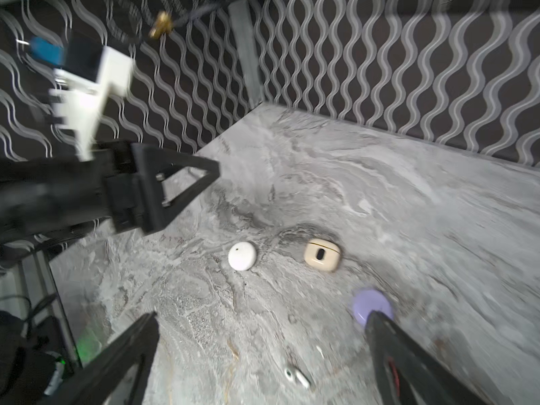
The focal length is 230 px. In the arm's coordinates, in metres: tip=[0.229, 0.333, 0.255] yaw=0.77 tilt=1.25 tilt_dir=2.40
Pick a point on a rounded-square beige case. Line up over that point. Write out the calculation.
Rounded-square beige case: at (322, 257)
Going straight down, the gripper lands at: (298, 396)
Gap right in the picture: about 0.056 m
Gap up in the picture: about 0.154 m
Picture right, in the arm's axes = (cos(yaw), sin(yaw)) = (cos(0.77), sin(0.77)) = (0.718, 0.696)
Picture up, in the arm's axes = (-sin(yaw), cos(yaw)) = (-0.696, 0.718)
Move = gap right * picture right + gap up * picture up = 0.056 * (0.718, 0.696) + 0.154 * (-0.696, 0.718) = (-0.067, 0.150) m
Goal = tip + move = (0.229, 0.333) + (-0.067, 0.150) = (0.162, 0.483) m
Distance to move = sqrt((-0.067)^2 + 0.150^2) = 0.164 m
Lined up before the move (within 0.02 m)? 0.164 >= 0.02, so no
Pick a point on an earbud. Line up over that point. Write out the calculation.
Earbud: at (295, 377)
Going straight down, the gripper lands at: (298, 396)
Gap right in the picture: about -0.002 m
Gap up in the picture: about 0.017 m
Picture right, in the arm's axes = (cos(yaw), sin(yaw)) = (cos(0.77), sin(0.77)) = (0.718, 0.696)
Picture up, in the arm's axes = (-sin(yaw), cos(yaw)) = (-0.696, 0.718)
Move = gap right * picture right + gap up * picture up = -0.002 * (0.718, 0.696) + 0.017 * (-0.696, 0.718) = (-0.013, 0.011) m
Goal = tip + move = (0.229, 0.333) + (-0.013, 0.011) = (0.216, 0.344) m
Distance to move = sqrt((-0.013)^2 + 0.011^2) = 0.017 m
Lined up before the move (within 0.02 m)? 0.017 < 0.02, so yes
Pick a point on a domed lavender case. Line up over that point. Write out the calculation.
Domed lavender case: at (369, 302)
Going straight down, the gripper lands at: (298, 396)
Gap right in the picture: about 0.106 m
Gap up in the picture: about 0.086 m
Picture right, in the arm's axes = (cos(yaw), sin(yaw)) = (cos(0.77), sin(0.77)) = (0.718, 0.696)
Picture up, in the arm's axes = (-sin(yaw), cos(yaw)) = (-0.696, 0.718)
Move = gap right * picture right + gap up * picture up = 0.106 * (0.718, 0.696) + 0.086 * (-0.696, 0.718) = (0.016, 0.136) m
Goal = tip + move = (0.229, 0.333) + (0.016, 0.136) = (0.245, 0.469) m
Distance to move = sqrt(0.016^2 + 0.136^2) = 0.137 m
Lined up before the move (within 0.02 m)? 0.137 >= 0.02, so no
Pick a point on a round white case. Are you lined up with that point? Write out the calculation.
Round white case: at (242, 255)
Going straight down, the gripper lands at: (298, 396)
Gap right in the picture: about -0.073 m
Gap up in the picture: about 0.174 m
Picture right, in the arm's axes = (cos(yaw), sin(yaw)) = (cos(0.77), sin(0.77)) = (0.718, 0.696)
Picture up, in the arm's axes = (-sin(yaw), cos(yaw)) = (-0.696, 0.718)
Move = gap right * picture right + gap up * picture up = -0.073 * (0.718, 0.696) + 0.174 * (-0.696, 0.718) = (-0.174, 0.074) m
Goal = tip + move = (0.229, 0.333) + (-0.174, 0.074) = (0.055, 0.407) m
Distance to move = sqrt((-0.174)^2 + 0.074^2) = 0.189 m
Lined up (within 0.02 m)? 0.189 >= 0.02, so no
